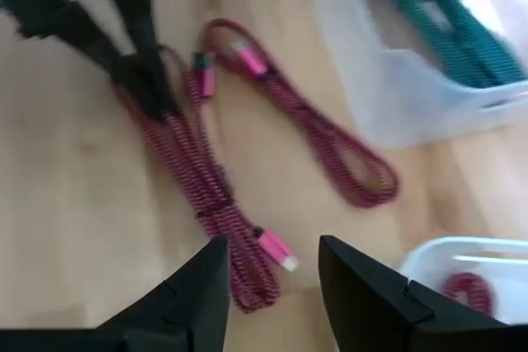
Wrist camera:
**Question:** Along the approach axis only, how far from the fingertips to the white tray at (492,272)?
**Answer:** About 71 mm.

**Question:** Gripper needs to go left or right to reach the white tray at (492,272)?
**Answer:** From what I can see, right.

